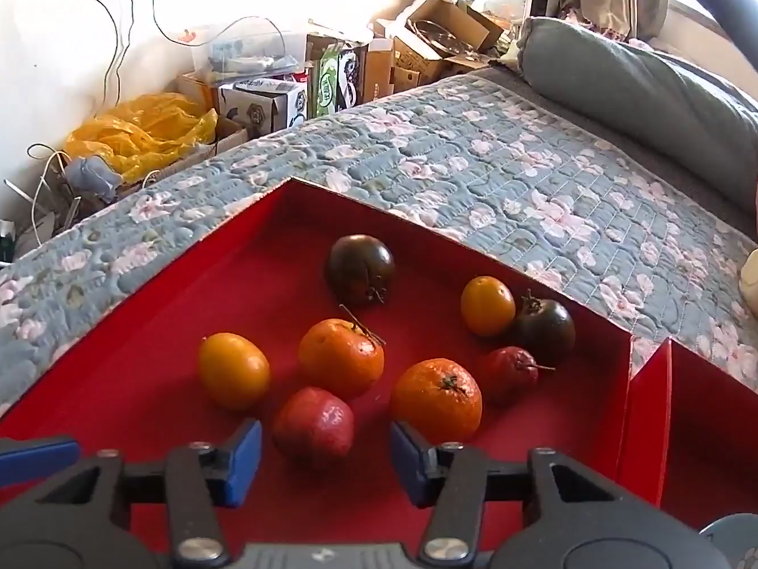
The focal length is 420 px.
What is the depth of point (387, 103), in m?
0.441
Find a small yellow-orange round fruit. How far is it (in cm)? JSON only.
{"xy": [234, 372], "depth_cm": 17.8}
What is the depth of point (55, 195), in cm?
84.5
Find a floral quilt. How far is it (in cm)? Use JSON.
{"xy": [460, 157], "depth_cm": 36.4}
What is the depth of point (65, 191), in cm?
81.6
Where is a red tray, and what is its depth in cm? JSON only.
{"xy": [124, 387], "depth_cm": 19.1}
